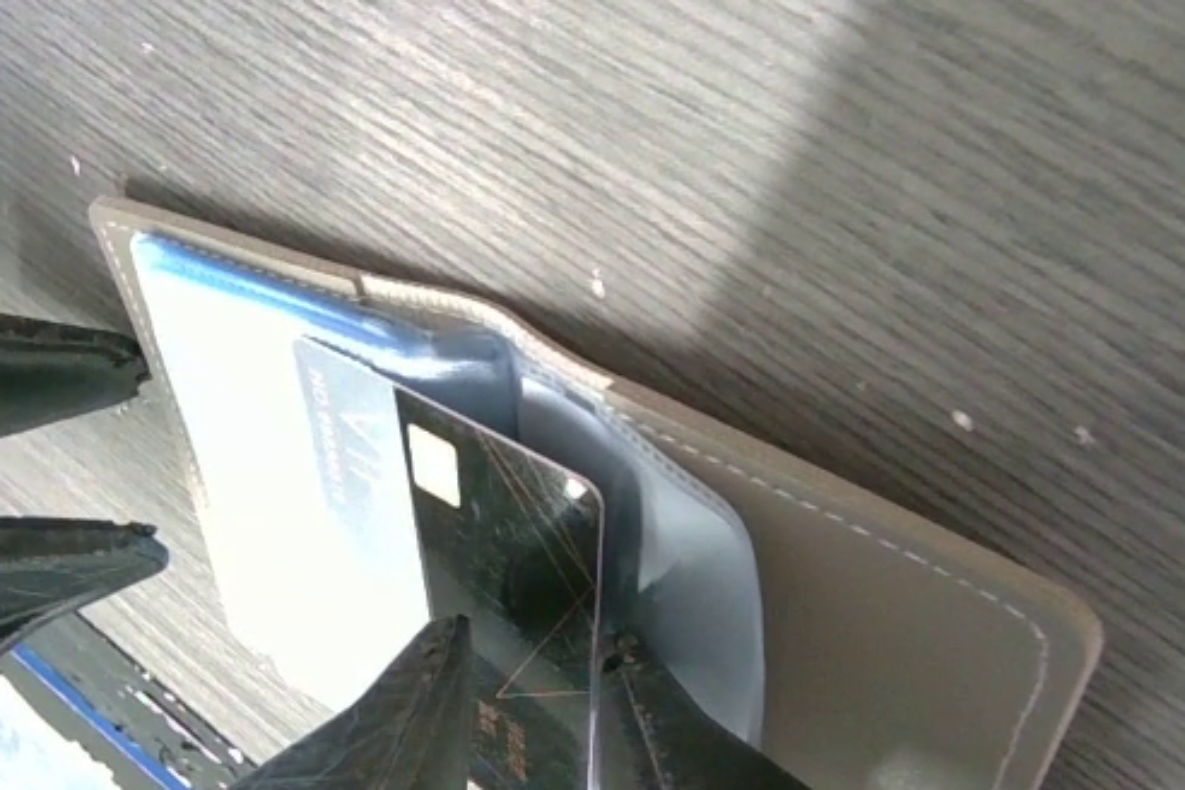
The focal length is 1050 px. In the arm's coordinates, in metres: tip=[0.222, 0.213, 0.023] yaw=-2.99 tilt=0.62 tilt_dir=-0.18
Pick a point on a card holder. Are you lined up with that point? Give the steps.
Card holder: pixel (928, 646)
Spot straight below the gripper: (535, 641)
Offset right in the image ~ 0.051 m
Offset up in the image ~ 0.020 m
Image right, in the arm's axes = (cos(yaw), sin(yaw)) = (cos(-2.99), sin(-2.99)) = (-0.989, -0.151)
Image up, in the arm's axes = (-sin(yaw), cos(yaw)) = (0.151, -0.989)
Move = offset right * image right + offset up * image up = 0.051 * (-0.989, -0.151) + 0.020 * (0.151, -0.989) = (-0.047, -0.027) m
Goal = tip + move = (0.222, 0.213) + (-0.047, -0.027) = (0.175, 0.186) m
Distance to move = sqrt((-0.047)**2 + (-0.027)**2) = 0.054 m
Lined up (within 0.02 m)? 0.054 >= 0.02, so no
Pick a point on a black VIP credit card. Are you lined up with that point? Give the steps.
Black VIP credit card: pixel (497, 509)
Spot straight below the gripper: (535, 641)
Offset right in the image ~ -0.006 m
Offset up in the image ~ 0.021 m
Image right, in the arm's axes = (cos(yaw), sin(yaw)) = (cos(-2.99), sin(-2.99)) = (-0.989, -0.151)
Image up, in the arm's axes = (-sin(yaw), cos(yaw)) = (0.151, -0.989)
Move = offset right * image right + offset up * image up = -0.006 * (-0.989, -0.151) + 0.021 * (0.151, -0.989) = (0.009, -0.020) m
Goal = tip + move = (0.222, 0.213) + (0.009, -0.020) = (0.231, 0.193) m
Distance to move = sqrt(0.009**2 + (-0.020)**2) = 0.022 m
Lined up (within 0.02 m)? 0.022 >= 0.02, so no
